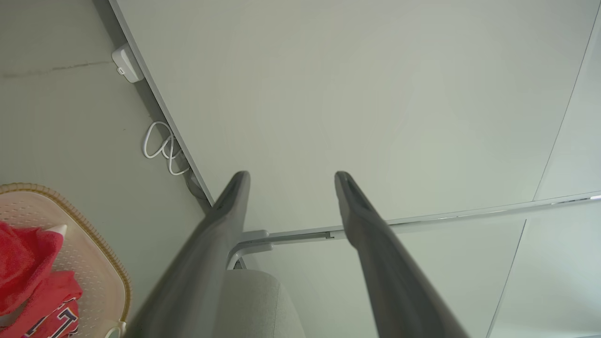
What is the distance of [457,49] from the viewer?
0.589 meters

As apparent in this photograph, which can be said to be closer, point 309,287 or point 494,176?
point 494,176

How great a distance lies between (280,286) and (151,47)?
31.11 inches

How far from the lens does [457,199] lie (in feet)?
2.695

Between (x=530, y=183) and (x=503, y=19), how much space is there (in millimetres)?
572

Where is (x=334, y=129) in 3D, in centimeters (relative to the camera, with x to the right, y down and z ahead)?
(10.4, -10.0, 71.4)

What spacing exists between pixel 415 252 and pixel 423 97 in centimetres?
66.1

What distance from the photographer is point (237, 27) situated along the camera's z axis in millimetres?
586

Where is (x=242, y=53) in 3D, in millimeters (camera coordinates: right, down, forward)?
(-158, -292, 616)

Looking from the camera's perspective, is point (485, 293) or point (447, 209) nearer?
point (447, 209)

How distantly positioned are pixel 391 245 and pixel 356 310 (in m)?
1.395

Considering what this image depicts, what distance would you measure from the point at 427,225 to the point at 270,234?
24.79 inches

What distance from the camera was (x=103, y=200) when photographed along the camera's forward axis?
21.19 inches

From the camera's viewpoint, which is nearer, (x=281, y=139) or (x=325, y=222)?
(x=281, y=139)

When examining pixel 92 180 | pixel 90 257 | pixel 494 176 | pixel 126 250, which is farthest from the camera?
pixel 494 176

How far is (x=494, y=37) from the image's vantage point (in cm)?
57.0

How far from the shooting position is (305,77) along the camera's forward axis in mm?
640

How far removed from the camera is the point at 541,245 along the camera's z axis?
0.894 meters

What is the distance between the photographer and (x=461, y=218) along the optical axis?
2.802ft

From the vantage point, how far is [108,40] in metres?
0.616

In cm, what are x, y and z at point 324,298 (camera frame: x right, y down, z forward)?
(12.0, 70.1, 116.7)

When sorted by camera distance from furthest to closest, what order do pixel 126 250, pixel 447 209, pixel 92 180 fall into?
pixel 447 209 → pixel 126 250 → pixel 92 180

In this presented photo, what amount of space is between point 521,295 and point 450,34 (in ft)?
4.278
